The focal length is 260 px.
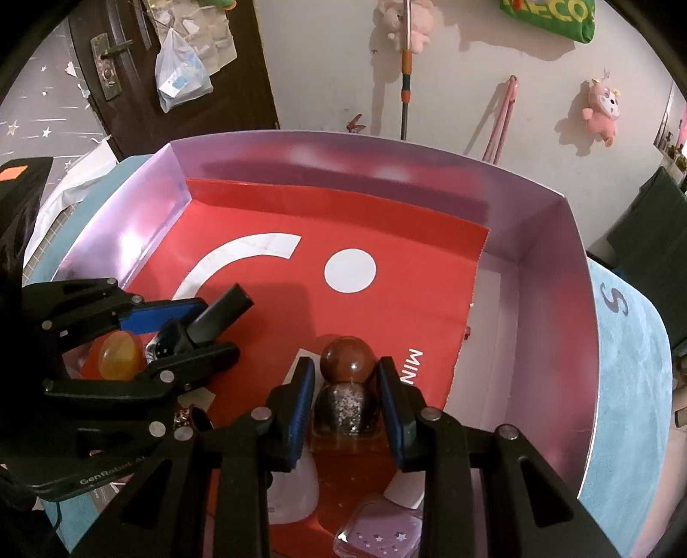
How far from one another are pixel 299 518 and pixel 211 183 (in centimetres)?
23.8

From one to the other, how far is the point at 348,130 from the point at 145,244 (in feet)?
3.58

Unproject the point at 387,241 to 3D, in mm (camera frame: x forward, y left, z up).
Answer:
(166, -28, 37)

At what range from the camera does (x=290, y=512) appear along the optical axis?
8.2cm

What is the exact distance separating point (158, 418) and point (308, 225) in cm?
15.2

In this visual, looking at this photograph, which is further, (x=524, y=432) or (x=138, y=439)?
(x=524, y=432)

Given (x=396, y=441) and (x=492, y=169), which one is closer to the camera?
(x=396, y=441)

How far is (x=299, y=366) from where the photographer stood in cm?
10.7

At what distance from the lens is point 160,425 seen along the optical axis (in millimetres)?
73

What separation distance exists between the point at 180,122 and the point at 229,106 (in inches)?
10.25

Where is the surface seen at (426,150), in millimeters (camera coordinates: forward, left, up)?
(121, -44, 79)

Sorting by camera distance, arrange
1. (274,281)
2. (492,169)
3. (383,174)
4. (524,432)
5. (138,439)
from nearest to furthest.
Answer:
1. (138,439)
2. (524,432)
3. (492,169)
4. (383,174)
5. (274,281)

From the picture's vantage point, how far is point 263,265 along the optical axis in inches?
6.75

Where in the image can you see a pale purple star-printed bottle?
(378, 535)

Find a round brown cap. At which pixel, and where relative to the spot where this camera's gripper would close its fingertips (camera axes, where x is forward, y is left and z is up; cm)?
[348, 359], offset (-1.9, -0.1, 1.0)

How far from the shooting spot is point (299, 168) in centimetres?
16.0

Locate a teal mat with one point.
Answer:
(631, 386)

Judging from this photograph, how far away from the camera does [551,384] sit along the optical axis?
0.08 m

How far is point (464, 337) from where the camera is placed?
0.447 feet

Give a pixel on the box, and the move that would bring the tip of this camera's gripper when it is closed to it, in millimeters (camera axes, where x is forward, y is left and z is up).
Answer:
(550, 309), offset (-27, -103, 31)

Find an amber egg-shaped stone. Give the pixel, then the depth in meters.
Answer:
(120, 356), 0.124 meters

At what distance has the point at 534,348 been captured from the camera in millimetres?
109
